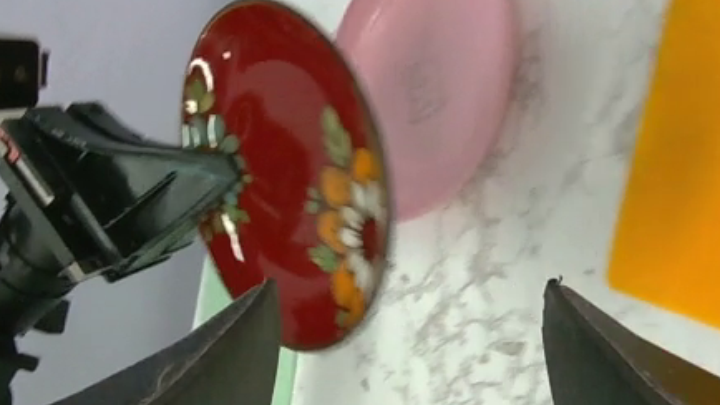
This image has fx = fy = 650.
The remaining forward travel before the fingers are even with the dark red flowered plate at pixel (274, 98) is 147 mm.
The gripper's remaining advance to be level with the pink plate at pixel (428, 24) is 318 mm.
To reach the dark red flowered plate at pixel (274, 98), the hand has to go left.
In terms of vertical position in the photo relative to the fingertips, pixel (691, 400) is further down.
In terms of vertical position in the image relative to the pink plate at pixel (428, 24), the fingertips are further down.
